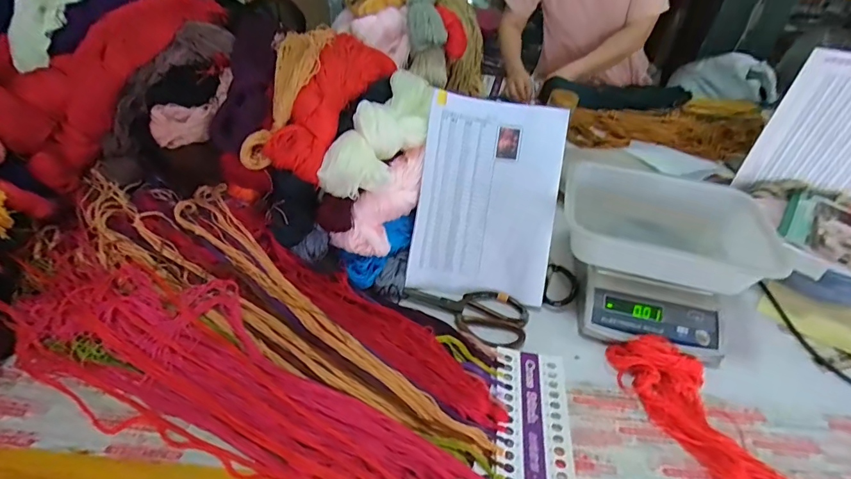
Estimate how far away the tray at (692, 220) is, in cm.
65.9
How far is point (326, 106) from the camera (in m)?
0.607
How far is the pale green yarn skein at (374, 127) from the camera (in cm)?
64.9
